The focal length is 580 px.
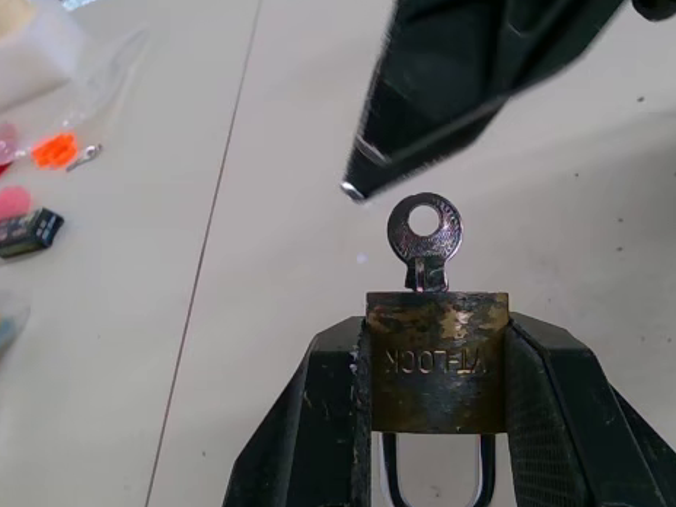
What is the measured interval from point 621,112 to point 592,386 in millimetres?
205

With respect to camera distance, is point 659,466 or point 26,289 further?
point 26,289

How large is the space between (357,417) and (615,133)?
20.9cm

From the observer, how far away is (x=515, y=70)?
0.074m

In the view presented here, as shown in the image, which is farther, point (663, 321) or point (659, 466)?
point (663, 321)

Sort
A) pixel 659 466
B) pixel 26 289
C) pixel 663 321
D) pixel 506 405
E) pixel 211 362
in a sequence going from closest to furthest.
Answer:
pixel 659 466 < pixel 506 405 < pixel 663 321 < pixel 211 362 < pixel 26 289

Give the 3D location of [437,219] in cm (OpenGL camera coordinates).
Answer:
(1.8, 0.6, -10.3)

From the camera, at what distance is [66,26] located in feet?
1.993

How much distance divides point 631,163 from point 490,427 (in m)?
0.170

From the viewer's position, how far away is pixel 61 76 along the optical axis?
59.6 centimetres

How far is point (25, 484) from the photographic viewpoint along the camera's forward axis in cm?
26.8

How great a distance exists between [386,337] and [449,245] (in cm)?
1.9

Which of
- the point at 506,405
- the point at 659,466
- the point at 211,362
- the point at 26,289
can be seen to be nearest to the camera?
the point at 659,466

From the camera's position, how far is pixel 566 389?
67 millimetres

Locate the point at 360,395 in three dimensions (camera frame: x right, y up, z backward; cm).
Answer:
(0.3, -1.9, -7.6)

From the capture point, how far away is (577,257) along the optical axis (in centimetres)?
20.5

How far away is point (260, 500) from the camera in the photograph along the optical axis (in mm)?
61

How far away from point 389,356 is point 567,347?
0.030 metres

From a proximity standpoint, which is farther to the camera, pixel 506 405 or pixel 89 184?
pixel 89 184

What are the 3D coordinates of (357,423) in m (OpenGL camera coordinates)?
(0.002, -0.021, -0.068)

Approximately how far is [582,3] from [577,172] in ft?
0.562

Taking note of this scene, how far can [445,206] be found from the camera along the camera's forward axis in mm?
99

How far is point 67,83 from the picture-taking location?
550 mm
